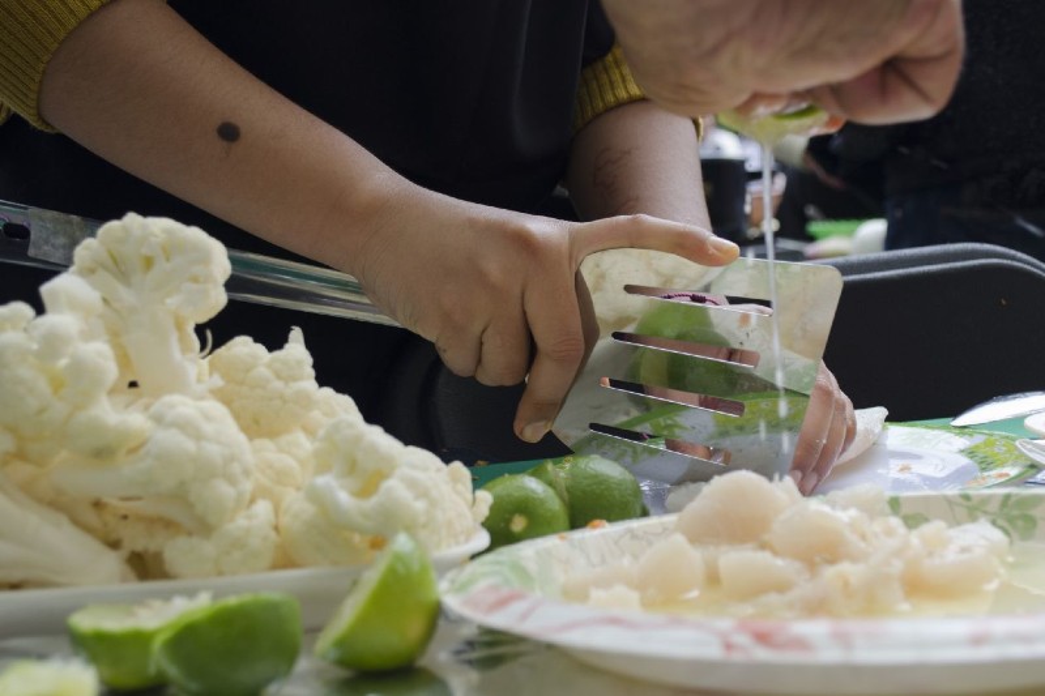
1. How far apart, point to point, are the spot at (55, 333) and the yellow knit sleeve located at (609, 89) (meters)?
Best guess: 0.598 m.
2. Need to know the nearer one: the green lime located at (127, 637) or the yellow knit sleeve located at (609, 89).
The nearer one is the green lime.
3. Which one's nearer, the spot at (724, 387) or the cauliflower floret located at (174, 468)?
The cauliflower floret located at (174, 468).
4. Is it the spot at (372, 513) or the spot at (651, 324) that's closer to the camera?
The spot at (372, 513), it seems.
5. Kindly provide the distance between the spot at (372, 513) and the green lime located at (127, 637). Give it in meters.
Roughly 0.088 m.
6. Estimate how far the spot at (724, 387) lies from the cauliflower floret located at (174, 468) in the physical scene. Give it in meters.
Straight line: 0.307 m.
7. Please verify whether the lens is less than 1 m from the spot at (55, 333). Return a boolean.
true
